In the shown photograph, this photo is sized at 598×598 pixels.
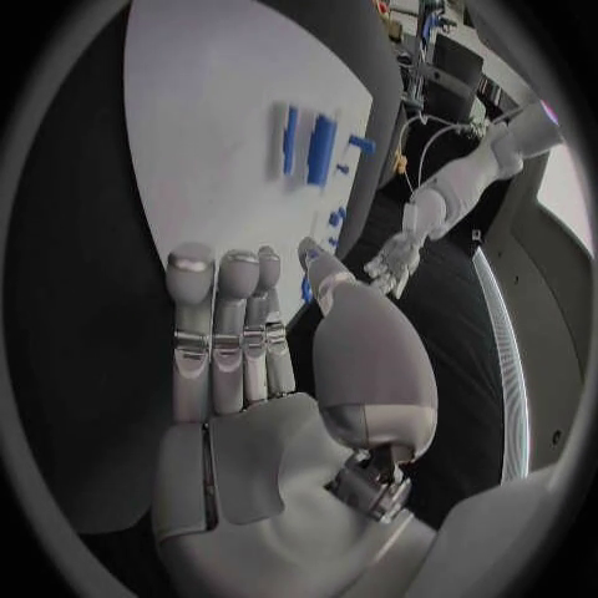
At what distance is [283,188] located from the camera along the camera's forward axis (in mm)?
164

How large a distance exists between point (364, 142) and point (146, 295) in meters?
0.30

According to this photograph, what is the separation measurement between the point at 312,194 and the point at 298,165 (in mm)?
56

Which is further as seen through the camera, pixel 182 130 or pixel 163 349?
pixel 163 349

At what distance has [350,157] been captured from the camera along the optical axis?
25.9 cm

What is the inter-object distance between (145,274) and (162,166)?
0.196 ft

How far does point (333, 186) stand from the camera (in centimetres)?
25.3

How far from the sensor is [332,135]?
0.14 m

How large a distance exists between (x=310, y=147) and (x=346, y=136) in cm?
11.9

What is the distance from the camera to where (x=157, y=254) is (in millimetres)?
93

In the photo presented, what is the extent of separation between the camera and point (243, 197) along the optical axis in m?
0.13

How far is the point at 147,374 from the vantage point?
0.12m

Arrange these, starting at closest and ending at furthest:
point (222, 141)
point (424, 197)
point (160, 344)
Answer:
point (222, 141)
point (160, 344)
point (424, 197)

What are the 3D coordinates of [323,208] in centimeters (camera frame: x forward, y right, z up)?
(26.6, 4.9, 12.1)

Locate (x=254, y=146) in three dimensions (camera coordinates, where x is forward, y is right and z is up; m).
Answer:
(0.112, -0.032, 0.098)

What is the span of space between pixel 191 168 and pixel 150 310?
0.09m

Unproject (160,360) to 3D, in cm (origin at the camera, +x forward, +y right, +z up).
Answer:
(12.7, -12.9, -4.8)

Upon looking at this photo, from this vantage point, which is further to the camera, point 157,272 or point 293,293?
point 293,293

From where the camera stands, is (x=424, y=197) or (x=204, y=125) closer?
(x=204, y=125)

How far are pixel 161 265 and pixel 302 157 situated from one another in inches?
6.32

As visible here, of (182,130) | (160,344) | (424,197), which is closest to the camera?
(182,130)

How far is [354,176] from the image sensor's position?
1.093 ft

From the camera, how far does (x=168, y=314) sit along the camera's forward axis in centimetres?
12.0
